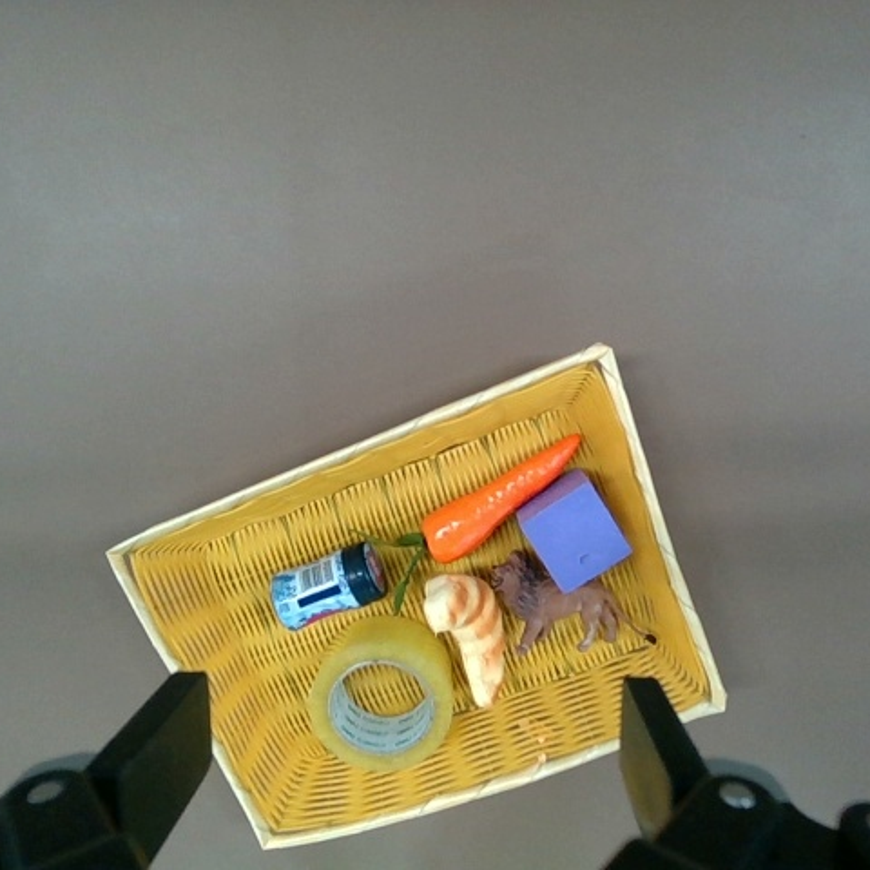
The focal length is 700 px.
the tape lateral position vs fingertips: 6.1cm left
lateral gap from the gripper to the yellow basket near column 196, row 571: 20.3cm left
the tape along-axis distance ahead of gripper: 37.3cm
the yellow basket approach depth from fingertips: 39.0cm
